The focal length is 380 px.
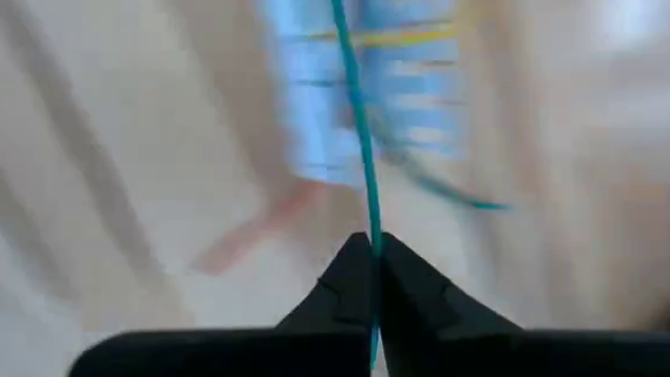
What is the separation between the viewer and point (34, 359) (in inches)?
5.81

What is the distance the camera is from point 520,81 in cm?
20.6

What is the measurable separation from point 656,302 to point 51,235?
412 millimetres

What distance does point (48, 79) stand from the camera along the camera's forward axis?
0.131 m

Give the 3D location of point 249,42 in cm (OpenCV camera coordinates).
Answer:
(-3.4, -5.8, 15.2)

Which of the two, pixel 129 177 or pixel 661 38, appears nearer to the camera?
pixel 129 177

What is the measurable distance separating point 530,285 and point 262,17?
0.728ft

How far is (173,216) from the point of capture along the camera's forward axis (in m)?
0.155

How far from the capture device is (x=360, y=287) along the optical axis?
2.81 inches

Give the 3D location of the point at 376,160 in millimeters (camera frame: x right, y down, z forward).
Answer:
(20, -14, 184)

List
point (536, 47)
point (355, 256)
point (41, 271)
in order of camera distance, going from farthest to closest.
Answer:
point (536, 47) > point (41, 271) > point (355, 256)

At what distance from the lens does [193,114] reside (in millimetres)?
150

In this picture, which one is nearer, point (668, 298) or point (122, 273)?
point (122, 273)

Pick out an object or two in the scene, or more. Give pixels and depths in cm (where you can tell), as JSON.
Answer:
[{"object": "single thin teal wire", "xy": [376, 236]}, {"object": "duct", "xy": [317, 116], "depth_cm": 16.9}]

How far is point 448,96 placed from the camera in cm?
19.1

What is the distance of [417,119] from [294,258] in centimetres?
9.0

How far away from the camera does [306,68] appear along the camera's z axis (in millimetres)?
162

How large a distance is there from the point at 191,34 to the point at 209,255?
0.291ft
